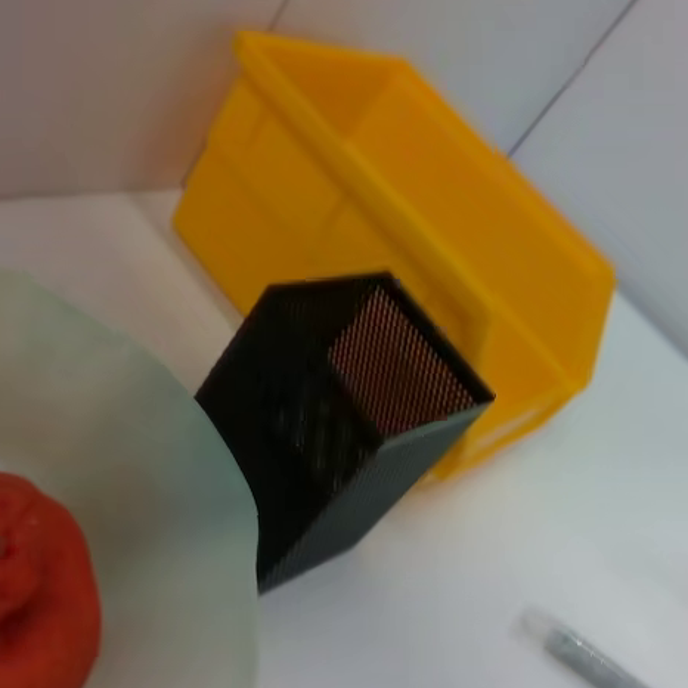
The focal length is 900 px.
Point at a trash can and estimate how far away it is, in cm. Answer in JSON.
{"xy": [415, 173], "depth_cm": 52.8}
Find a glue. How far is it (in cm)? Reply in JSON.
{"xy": [592, 669], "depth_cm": 43.1}
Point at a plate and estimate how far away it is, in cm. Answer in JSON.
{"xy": [179, 483], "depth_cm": 32.0}
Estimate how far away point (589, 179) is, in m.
0.801
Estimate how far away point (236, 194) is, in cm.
45.4
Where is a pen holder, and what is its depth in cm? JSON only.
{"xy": [341, 415], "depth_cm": 30.3}
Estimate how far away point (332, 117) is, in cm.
51.4
